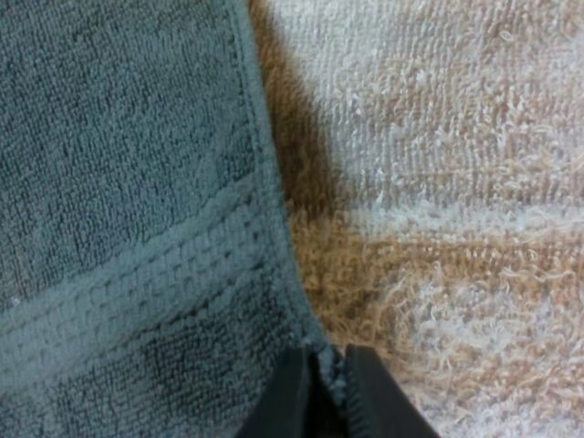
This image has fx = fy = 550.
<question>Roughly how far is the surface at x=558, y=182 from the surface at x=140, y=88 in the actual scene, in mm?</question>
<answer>122</answer>
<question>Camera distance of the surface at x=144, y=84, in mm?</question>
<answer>153</answer>
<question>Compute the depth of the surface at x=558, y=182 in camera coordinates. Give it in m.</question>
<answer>0.162</answer>
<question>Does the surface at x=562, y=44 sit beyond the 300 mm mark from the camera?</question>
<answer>no</answer>
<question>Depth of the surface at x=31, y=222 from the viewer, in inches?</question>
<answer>6.3</answer>
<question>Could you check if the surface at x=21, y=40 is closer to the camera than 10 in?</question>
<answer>yes</answer>
